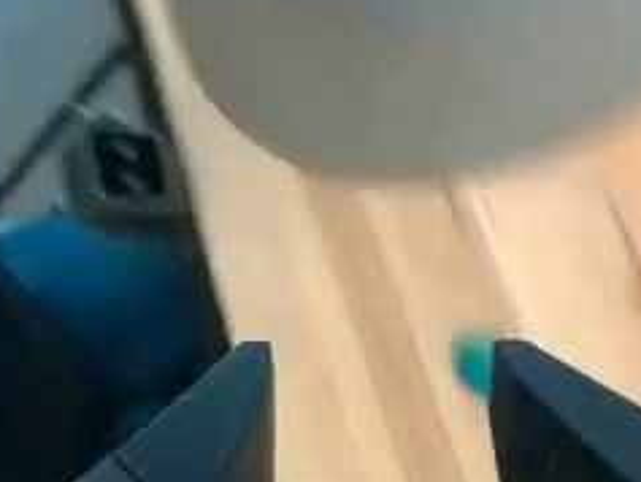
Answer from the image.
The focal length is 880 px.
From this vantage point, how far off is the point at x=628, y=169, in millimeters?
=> Close to 271 millimeters.
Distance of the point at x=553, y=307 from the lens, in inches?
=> It's about 11.3 inches away.
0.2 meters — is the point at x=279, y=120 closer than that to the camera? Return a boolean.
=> False
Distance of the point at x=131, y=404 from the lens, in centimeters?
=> I'd say 81.2 centimeters.
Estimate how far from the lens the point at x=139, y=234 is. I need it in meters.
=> About 0.410 meters from the camera.
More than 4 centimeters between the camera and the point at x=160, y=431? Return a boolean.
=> True
